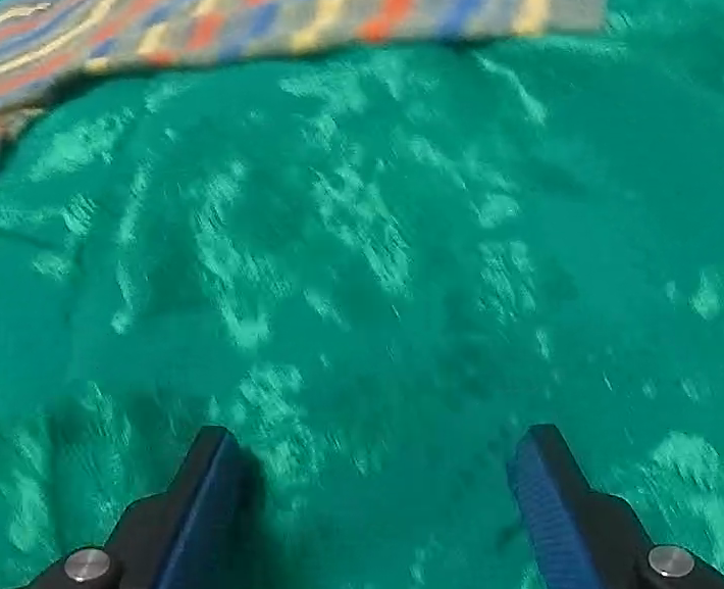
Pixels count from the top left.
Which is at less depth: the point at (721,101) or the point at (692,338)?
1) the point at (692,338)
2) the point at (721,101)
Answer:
1
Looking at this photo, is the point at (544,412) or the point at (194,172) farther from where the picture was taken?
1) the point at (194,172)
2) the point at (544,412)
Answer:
1
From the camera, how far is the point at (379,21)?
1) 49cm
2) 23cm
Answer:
2
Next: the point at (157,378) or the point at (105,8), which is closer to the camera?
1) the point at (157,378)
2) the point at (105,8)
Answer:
1
